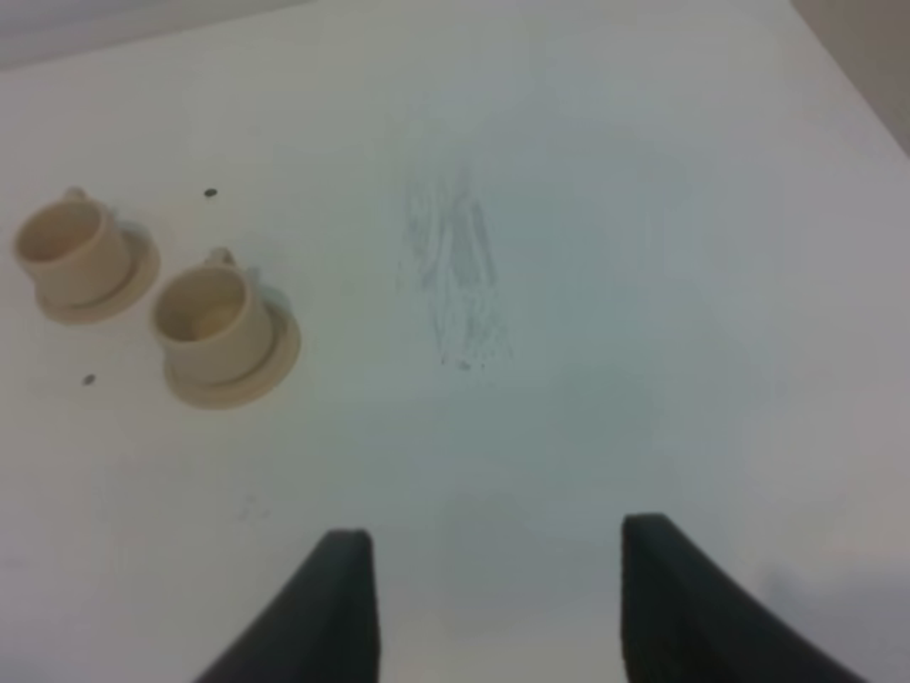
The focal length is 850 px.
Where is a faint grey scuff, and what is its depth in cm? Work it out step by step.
Location: (450, 259)
Opposite edges: (412, 281), (496, 264)
Apparent span = sqrt((496 - 412)^2 + (281 - 264)^2) = 86 px
True span: about 5.1 cm
Depth = focal length * true span / apparent span = 850 * 5.1 / 86 = 50.4 cm
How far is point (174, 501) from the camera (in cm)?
43.9
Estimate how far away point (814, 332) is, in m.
0.448
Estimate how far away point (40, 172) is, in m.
0.630
